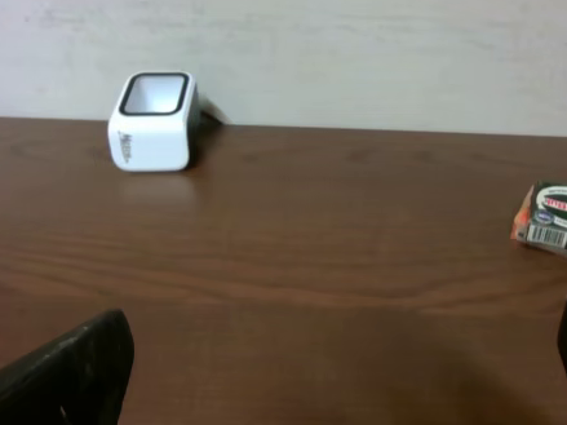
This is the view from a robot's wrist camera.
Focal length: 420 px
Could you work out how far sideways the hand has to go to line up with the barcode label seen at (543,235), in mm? 181 mm right
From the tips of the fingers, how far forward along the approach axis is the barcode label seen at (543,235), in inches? 9.9 in
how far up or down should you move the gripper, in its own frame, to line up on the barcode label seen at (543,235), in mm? 119 mm down
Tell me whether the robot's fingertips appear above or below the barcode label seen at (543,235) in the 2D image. below
